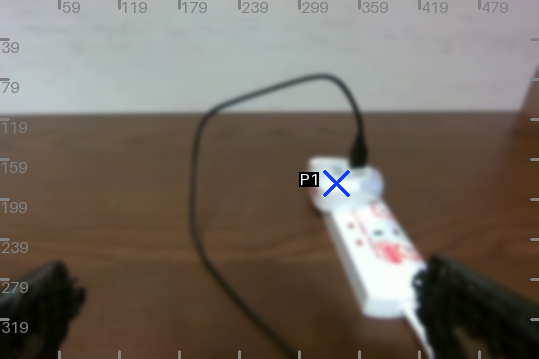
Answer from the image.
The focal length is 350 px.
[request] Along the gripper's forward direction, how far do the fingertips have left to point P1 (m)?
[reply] 0.228 m.
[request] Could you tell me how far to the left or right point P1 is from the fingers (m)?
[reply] Right 0.091 m.
